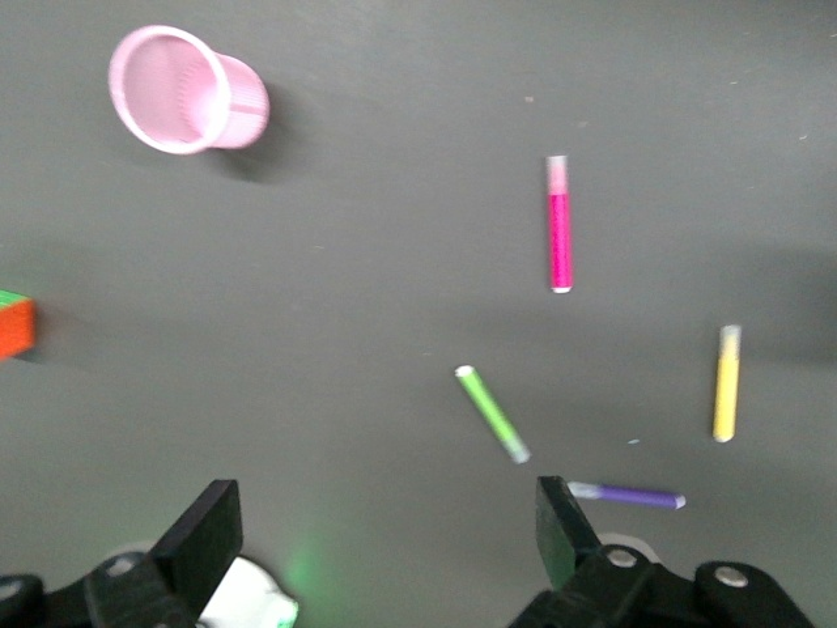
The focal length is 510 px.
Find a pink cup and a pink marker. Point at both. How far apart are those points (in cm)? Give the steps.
Pink cup: pixel (187, 98), depth ≈ 47.4 cm
Pink marker: pixel (559, 192), depth ≈ 48.2 cm
Gap in the image plane ≈ 36.2 cm
Depth gap = 48.2 − 47.4 = 0.8 cm
Straight-line distance = √(gap in the image plane² + depth gap²) = √(36.2² + 0.8²) = 36.2 cm
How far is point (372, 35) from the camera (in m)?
0.455
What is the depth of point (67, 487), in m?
0.634
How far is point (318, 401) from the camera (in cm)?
57.4
